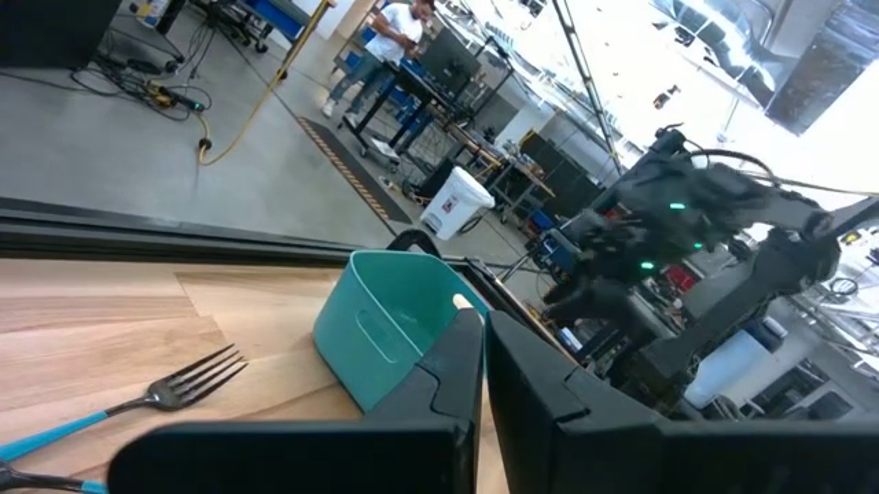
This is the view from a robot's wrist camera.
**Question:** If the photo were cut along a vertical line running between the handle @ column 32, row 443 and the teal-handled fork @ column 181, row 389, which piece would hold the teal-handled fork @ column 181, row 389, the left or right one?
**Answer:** right

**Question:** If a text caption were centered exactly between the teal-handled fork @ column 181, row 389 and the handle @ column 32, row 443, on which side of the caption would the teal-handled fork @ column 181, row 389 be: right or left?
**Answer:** right

